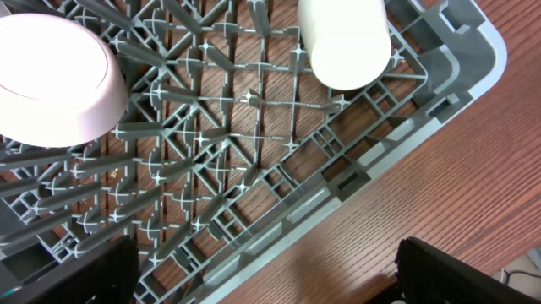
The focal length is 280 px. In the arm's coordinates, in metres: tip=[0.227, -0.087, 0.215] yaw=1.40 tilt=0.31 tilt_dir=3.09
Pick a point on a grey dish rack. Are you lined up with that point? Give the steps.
Grey dish rack: pixel (455, 58)
Going straight down, the gripper lands at: (276, 159)
Error right in the picture: about 0.154 m
Error up in the picture: about 0.098 m
Picture right, in the arm's axes = (cos(yaw), sin(yaw)) = (cos(1.40), sin(1.40)) = (0.170, 0.985)
Picture up, in the arm's axes = (-sin(yaw), cos(yaw)) = (-0.985, 0.170)
Move = error right * picture right + error up * picture up = 0.154 * (0.170, 0.985) + 0.098 * (-0.985, 0.170) = (-0.070, 0.168) m
New position = tip + move = (0.227, -0.087) + (-0.070, 0.168) = (0.157, 0.081) m
Distance to move = sqrt((-0.070)^2 + 0.168^2) = 0.182 m
Lined up (within 0.02 m)? 0.182 >= 0.02, so no
